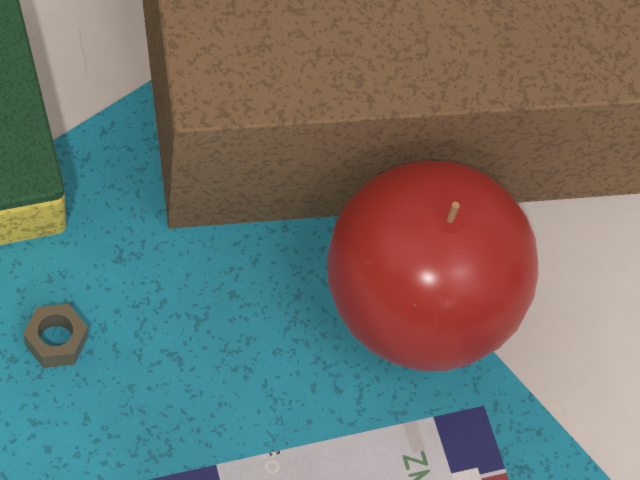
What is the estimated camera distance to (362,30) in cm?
56.0

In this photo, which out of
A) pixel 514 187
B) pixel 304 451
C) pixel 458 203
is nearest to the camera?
pixel 458 203

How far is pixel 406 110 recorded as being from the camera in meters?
0.547

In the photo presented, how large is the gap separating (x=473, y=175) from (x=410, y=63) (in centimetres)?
4.5

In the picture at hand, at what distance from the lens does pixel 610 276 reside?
0.607m

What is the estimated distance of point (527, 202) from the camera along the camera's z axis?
61.8 centimetres

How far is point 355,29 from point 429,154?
52mm

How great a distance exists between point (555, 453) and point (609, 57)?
142mm

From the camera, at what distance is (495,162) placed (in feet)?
1.916

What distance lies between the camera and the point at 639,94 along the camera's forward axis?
0.561 meters

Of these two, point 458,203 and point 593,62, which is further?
point 593,62

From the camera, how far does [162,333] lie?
1.886 ft

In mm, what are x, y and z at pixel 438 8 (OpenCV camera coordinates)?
(42, -82, 568)

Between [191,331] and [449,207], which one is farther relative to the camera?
[191,331]

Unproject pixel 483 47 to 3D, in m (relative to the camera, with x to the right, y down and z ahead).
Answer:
(0.058, -0.068, 0.562)

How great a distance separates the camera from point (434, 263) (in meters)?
0.526

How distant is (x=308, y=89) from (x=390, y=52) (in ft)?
0.110
